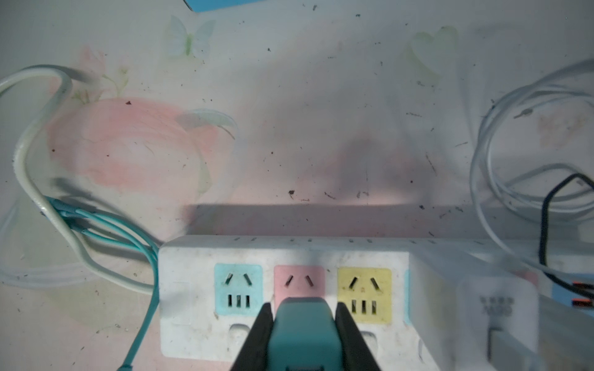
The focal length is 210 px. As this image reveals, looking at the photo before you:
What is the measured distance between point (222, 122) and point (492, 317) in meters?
0.19

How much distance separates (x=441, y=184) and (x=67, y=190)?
322 mm

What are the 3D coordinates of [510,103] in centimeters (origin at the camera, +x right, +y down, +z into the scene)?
(15.2, -6.0, 15.0)

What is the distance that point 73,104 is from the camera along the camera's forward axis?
18.9 cm

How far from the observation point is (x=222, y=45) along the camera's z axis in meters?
0.17

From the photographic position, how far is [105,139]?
18.6cm

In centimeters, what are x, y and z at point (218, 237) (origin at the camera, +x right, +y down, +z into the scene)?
(-6.2, 3.3, 15.9)

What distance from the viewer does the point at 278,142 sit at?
0.17m

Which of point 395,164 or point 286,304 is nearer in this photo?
point 286,304

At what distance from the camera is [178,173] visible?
179 millimetres

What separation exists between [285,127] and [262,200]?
0.06 meters

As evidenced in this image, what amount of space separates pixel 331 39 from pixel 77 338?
1.093ft

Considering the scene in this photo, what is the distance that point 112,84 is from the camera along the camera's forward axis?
18.5 cm

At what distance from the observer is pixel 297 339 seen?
0.07 metres

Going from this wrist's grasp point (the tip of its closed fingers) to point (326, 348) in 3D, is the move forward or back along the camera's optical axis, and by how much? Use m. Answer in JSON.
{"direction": "back", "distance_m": 0.028}

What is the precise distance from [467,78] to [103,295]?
34.7 cm

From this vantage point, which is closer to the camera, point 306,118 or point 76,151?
point 306,118

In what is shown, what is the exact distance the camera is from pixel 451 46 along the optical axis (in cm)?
15.4

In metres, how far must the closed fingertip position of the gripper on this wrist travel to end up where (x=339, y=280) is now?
0.05

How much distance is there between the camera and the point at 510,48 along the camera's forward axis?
150 millimetres

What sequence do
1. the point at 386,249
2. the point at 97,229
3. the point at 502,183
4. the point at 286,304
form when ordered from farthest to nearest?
the point at 97,229 > the point at 502,183 > the point at 386,249 > the point at 286,304

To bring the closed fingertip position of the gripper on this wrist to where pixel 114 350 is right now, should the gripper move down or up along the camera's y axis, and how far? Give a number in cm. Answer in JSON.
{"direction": "down", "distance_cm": 8.4}

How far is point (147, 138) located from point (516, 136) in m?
0.29

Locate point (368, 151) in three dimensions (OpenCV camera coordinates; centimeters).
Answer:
(5.3, -2.9, 16.2)

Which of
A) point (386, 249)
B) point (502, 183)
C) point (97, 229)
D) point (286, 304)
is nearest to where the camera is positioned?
point (286, 304)

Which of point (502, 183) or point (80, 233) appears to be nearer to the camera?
point (502, 183)

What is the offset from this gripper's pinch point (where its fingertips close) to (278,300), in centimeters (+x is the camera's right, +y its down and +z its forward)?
(-1.5, 1.7, 4.5)
